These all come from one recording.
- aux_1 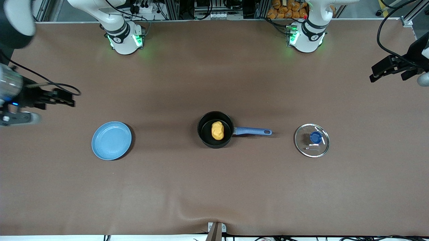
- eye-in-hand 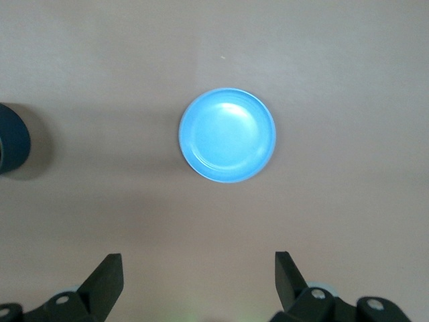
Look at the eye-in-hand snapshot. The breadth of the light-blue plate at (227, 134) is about 200 millimetres.
